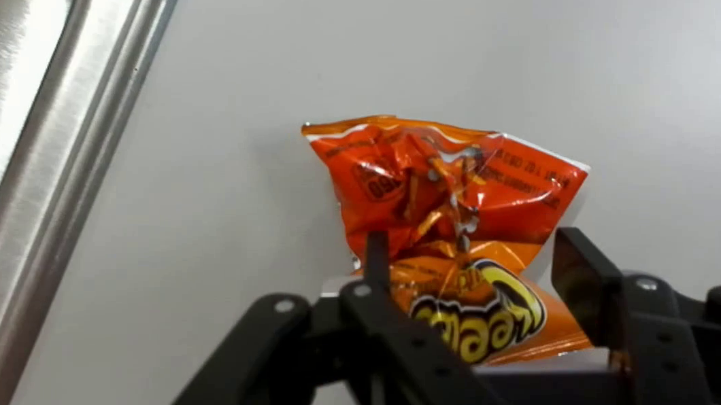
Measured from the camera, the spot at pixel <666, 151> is 0.232 metres away.
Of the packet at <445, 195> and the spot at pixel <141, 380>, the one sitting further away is the spot at pixel <141, 380>.
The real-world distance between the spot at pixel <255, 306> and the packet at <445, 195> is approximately 0.100 metres.
